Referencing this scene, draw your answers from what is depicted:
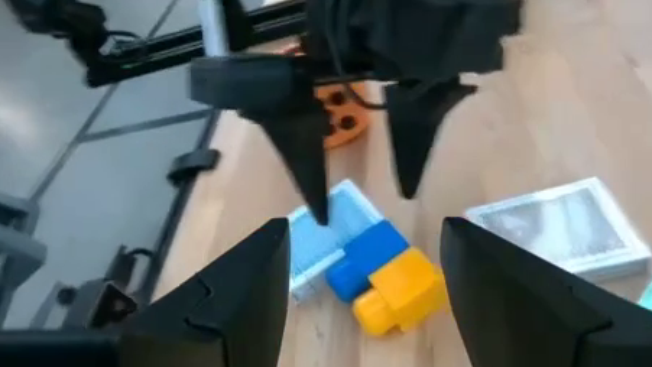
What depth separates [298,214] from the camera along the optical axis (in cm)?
38.0

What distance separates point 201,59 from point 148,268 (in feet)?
0.864

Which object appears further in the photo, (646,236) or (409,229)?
(409,229)

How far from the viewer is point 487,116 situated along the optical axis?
414 mm

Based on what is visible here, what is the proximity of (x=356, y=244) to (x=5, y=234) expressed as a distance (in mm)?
1046

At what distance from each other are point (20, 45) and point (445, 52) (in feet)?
15.035

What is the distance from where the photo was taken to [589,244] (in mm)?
289

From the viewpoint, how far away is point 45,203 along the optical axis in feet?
6.871

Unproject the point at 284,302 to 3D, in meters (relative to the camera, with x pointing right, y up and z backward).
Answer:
(-0.009, -0.024, -0.096)

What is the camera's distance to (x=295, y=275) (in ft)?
1.125

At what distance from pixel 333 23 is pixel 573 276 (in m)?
0.182

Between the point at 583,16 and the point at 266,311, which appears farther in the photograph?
the point at 583,16

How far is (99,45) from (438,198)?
1.921ft

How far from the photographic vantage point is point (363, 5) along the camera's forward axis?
8.63 inches

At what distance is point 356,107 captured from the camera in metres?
0.426

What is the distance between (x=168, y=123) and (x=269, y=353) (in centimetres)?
228.6

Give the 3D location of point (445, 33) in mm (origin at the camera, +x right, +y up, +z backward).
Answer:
(49, 61, -187)

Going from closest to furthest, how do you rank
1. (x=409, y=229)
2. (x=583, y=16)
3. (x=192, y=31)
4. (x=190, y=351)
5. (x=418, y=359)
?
1. (x=190, y=351)
2. (x=418, y=359)
3. (x=409, y=229)
4. (x=583, y=16)
5. (x=192, y=31)

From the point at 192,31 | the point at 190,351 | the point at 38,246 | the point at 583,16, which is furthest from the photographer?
the point at 38,246

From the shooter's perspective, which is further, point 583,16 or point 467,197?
point 583,16

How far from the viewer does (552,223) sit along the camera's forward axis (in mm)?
306

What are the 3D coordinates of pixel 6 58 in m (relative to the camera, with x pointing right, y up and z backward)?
(-2.612, 1.021, -3.686)

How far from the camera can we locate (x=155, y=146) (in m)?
2.117
